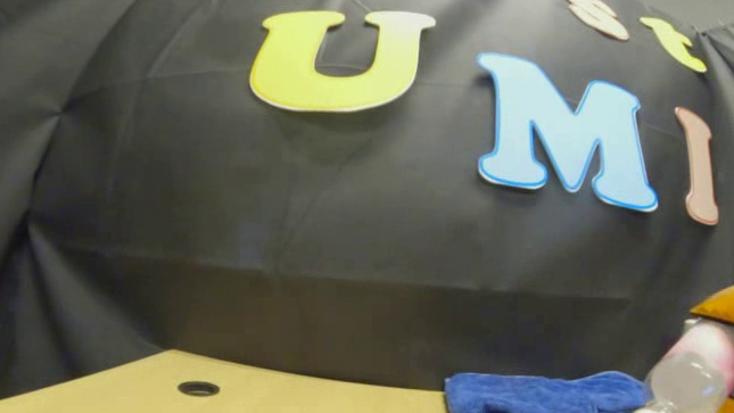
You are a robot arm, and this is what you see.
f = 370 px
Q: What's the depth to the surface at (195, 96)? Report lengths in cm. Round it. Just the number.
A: 66
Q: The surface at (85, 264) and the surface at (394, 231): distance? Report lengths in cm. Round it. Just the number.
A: 62
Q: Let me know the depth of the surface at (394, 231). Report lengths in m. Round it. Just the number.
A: 0.58
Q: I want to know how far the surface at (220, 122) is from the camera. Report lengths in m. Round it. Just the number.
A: 0.64
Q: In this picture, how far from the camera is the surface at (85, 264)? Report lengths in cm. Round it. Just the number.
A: 57
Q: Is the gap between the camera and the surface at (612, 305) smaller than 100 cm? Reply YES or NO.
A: YES
